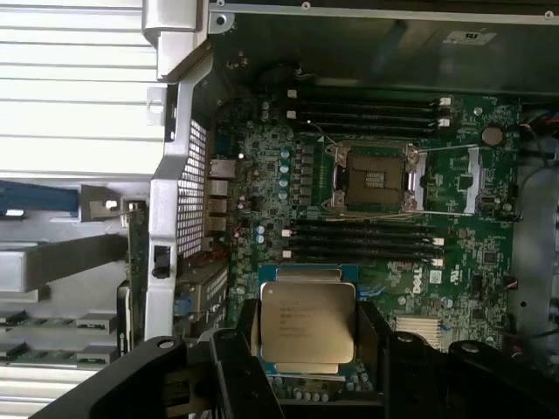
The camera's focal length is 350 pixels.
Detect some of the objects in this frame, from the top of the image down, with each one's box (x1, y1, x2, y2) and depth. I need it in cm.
- green computer motherboard: [212, 88, 521, 351], 34.1 cm
- green circuit board card: [127, 203, 149, 347], 31.4 cm
- black memory slot: [289, 237, 444, 258], 34.3 cm
- black memory slot: [290, 247, 431, 263], 35.1 cm
- black memory slot: [290, 255, 429, 264], 35.2 cm
- silver heatsink: [395, 315, 441, 350], 34.2 cm

